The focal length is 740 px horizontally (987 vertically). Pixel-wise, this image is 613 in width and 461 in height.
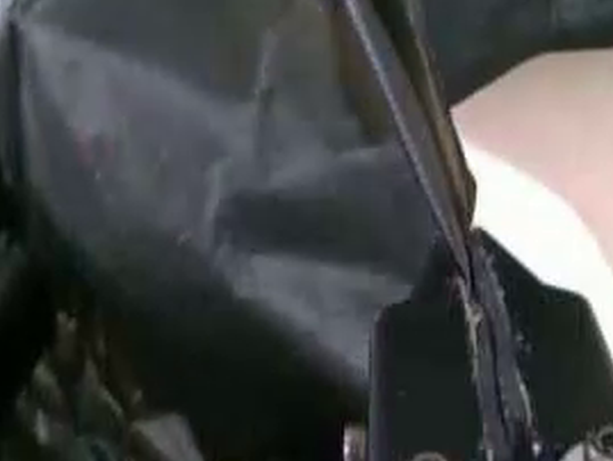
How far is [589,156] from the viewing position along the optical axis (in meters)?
0.54

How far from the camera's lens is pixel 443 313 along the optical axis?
0.12m

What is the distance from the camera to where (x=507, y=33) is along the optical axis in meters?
0.42

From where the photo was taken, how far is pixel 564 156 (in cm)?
55.4

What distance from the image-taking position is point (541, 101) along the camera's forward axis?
53.6 centimetres

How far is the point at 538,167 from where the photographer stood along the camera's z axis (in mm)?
569
